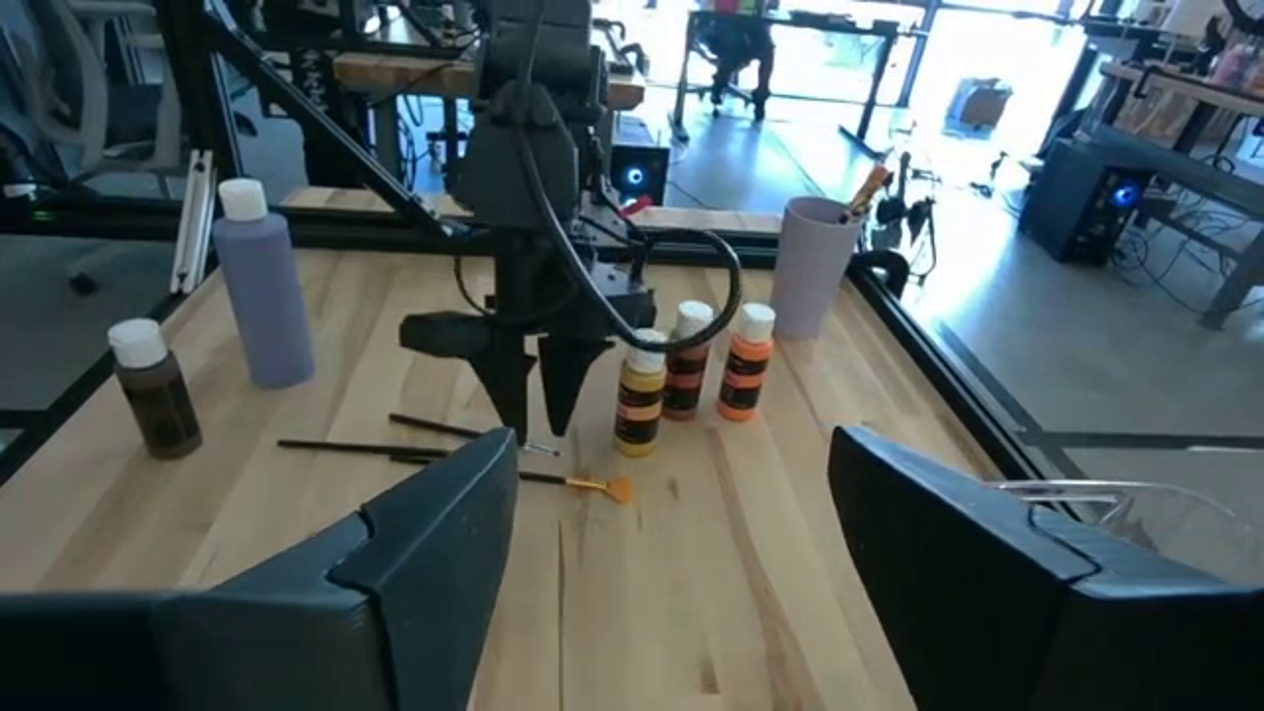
Along whichever side is longest, how long is the small brown bottle near (147, 368) (cm)? 10.1 cm
what depth is the orange bottle near (753, 334) at
Answer in cm. 50.2 cm
Estimate how far from the lens the tall lilac bottle near (251, 230) is. Answer in cm. 45.5 cm
